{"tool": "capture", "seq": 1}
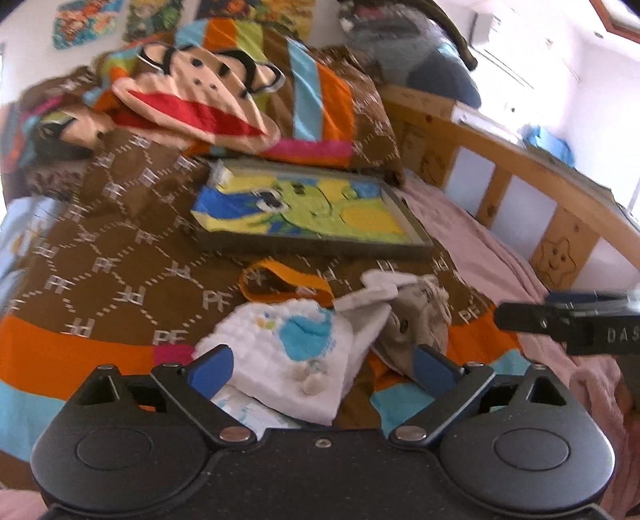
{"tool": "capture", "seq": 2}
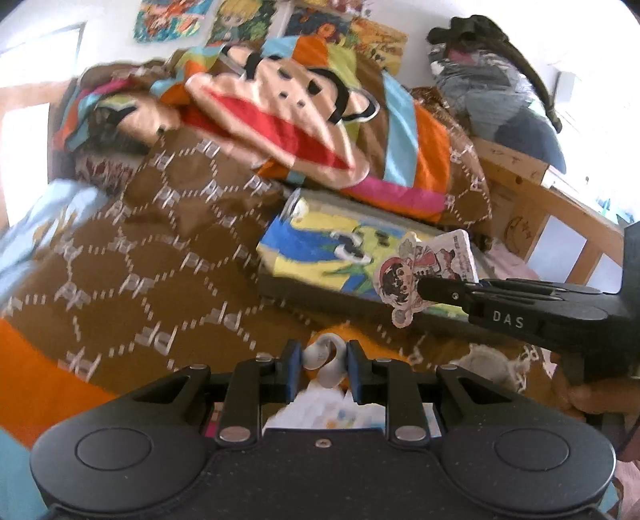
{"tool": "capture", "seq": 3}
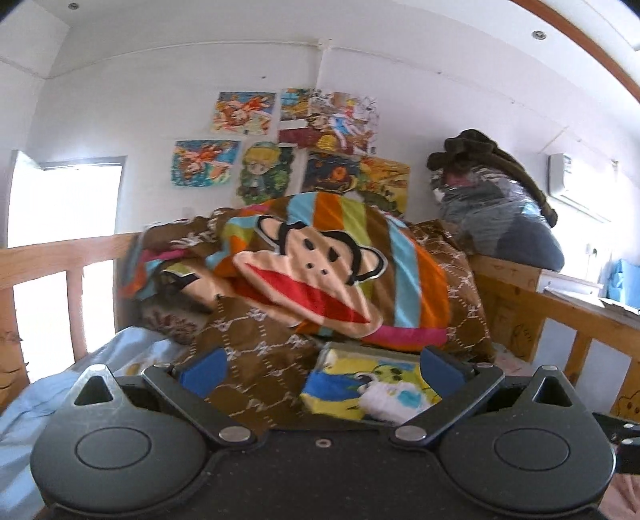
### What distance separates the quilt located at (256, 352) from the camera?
~56.4 centimeters

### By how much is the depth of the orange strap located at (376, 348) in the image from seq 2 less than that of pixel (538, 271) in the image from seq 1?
24.7 centimeters

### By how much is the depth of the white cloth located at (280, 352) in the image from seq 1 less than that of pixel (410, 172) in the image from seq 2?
28.2 centimeters

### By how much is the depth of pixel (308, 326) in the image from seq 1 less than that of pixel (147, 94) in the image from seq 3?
121.2 centimeters

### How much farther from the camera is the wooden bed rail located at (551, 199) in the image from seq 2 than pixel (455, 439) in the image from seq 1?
51.7 centimeters

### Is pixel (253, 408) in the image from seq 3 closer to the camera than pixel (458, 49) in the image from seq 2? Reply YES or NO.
YES

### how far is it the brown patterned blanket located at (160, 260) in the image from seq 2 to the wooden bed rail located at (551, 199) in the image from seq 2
~82.1 centimeters

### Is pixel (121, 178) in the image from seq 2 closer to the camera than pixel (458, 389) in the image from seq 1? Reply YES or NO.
NO

